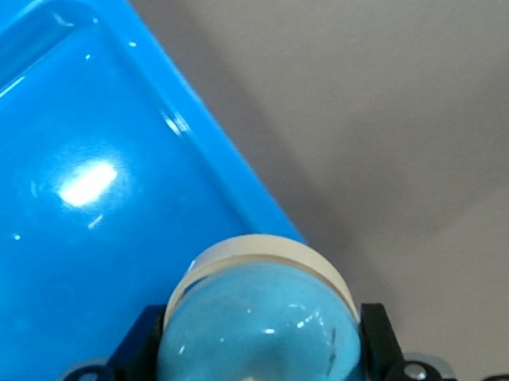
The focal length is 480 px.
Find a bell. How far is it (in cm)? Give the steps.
Location: (261, 346)
Edges: (161, 339), (361, 339)
Apparent size = 361 - 161 = 200 px
Physical size ≈ 5.4 cm
Depth = focal length · physical size / apparent size = 480 · 5.4 / 200 = 13.0 cm
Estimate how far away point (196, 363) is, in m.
0.12
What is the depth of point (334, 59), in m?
0.25
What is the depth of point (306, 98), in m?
0.25
